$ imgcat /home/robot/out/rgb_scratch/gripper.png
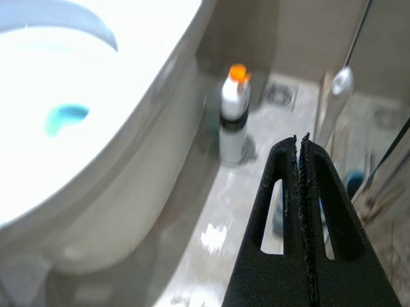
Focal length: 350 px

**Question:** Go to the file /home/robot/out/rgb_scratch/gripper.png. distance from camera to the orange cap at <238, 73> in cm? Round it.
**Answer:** 67 centimetres.

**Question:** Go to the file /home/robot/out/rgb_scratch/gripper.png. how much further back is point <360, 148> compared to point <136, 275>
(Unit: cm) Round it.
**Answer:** 15 centimetres.

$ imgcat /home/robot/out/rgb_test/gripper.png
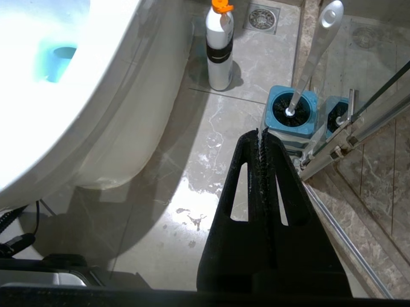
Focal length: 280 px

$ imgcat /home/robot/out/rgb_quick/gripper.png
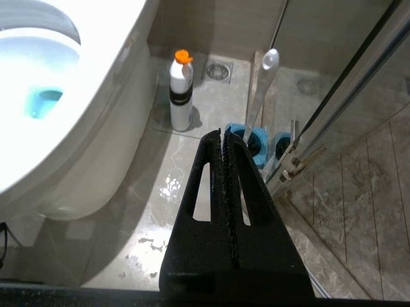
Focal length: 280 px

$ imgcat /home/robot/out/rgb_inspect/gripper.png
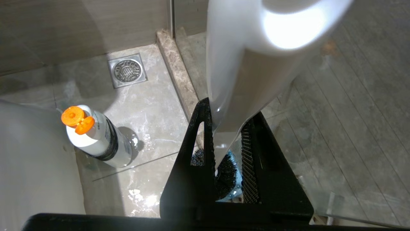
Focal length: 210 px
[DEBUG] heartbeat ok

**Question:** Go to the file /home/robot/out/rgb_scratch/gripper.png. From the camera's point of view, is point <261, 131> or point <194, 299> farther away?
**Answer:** Point <261, 131>.

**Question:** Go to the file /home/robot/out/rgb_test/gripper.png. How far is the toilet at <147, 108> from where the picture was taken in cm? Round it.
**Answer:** 64 centimetres.

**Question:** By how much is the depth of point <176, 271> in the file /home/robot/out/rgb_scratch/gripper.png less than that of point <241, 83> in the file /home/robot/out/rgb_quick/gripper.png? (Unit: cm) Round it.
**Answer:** 23 centimetres.

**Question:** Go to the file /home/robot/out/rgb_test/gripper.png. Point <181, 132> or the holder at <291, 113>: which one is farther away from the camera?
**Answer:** Point <181, 132>.

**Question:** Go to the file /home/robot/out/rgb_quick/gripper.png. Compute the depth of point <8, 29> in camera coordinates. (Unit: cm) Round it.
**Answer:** 51 centimetres.

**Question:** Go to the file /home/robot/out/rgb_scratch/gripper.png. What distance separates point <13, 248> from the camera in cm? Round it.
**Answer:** 41 centimetres.

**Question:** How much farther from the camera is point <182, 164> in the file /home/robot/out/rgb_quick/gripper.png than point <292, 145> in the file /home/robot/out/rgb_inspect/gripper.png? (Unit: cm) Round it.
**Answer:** 18 centimetres.

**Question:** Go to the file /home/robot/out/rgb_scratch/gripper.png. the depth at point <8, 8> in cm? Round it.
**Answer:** 59 centimetres.

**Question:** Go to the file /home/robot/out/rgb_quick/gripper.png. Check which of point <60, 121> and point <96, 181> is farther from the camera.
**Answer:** Point <96, 181>.

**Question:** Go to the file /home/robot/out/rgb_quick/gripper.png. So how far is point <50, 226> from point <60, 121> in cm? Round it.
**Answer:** 45 centimetres.

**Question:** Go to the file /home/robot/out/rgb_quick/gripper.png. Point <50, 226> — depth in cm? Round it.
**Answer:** 69 centimetres.

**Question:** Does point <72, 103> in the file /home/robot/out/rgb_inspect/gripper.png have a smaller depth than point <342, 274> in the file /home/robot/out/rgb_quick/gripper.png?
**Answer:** Yes.

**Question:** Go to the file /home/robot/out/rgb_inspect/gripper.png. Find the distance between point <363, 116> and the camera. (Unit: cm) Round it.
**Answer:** 68 centimetres.

